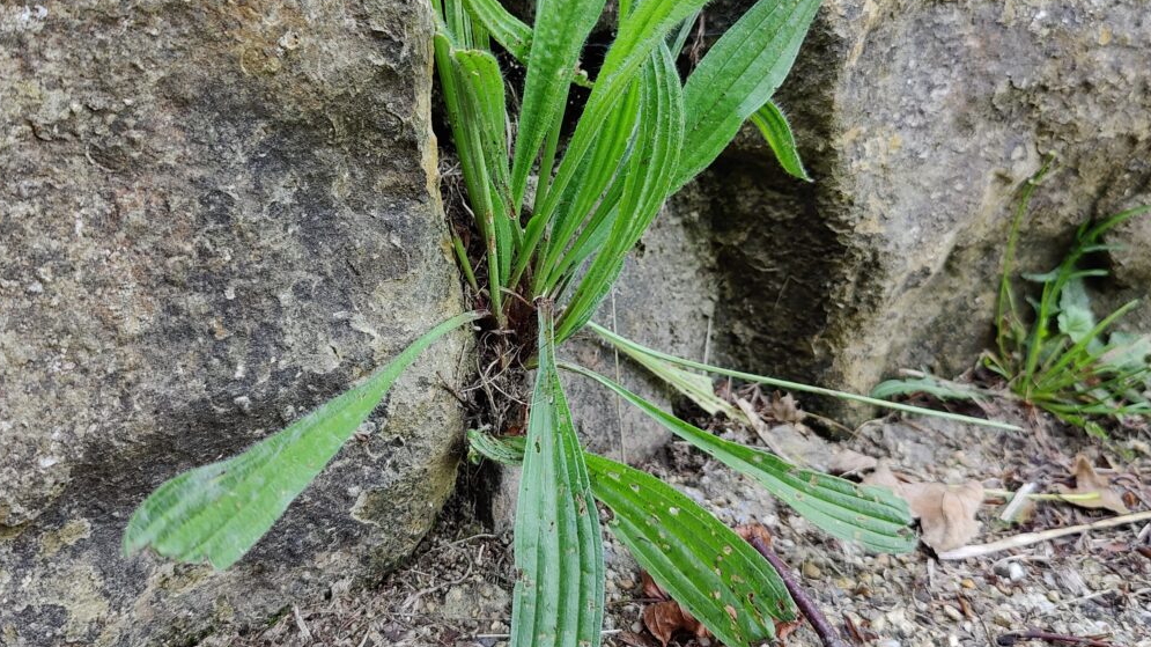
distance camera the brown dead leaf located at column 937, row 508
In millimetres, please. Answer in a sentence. Relative to the camera, the brown dead leaf located at column 937, row 508 sits at a depth of 571 millimeters.
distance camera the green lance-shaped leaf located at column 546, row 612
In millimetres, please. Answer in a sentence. Relative to the camera, the green lance-shaped leaf located at column 546, row 612 sits at a depth of 452 millimeters.
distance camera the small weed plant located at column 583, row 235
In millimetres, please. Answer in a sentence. Relative to the camera, the small weed plant located at column 583, row 235 sits at a depth of 507 millimeters.
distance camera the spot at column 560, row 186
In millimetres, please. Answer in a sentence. Relative to the camera, the spot at column 560, row 186 sits at a depth of 497 millimeters.
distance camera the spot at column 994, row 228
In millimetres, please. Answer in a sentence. Relative to the camera, the spot at column 994, row 228 sits at a depth of 634 millimeters.
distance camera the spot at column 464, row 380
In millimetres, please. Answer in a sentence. Relative to the camera, the spot at column 464, row 380 sits at a depth of 512 millimeters.
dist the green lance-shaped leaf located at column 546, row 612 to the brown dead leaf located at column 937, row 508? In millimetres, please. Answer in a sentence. Measured point to point, the green lance-shaped leaf located at column 546, row 612 and the brown dead leaf located at column 937, row 508 are 181 millimeters apart.
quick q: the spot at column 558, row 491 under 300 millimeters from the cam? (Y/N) N
